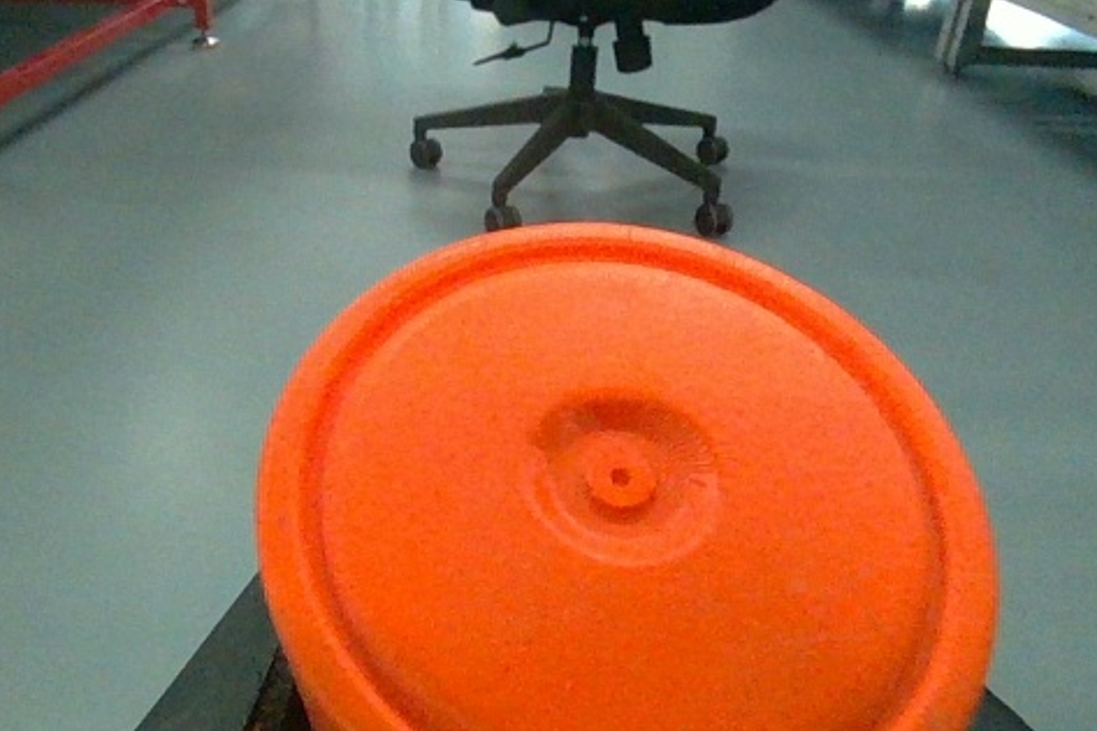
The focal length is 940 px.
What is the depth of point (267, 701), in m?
0.071
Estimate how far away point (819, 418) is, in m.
0.065
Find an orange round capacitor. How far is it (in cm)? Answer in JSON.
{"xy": [634, 544], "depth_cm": 6.3}
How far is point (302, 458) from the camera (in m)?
0.064
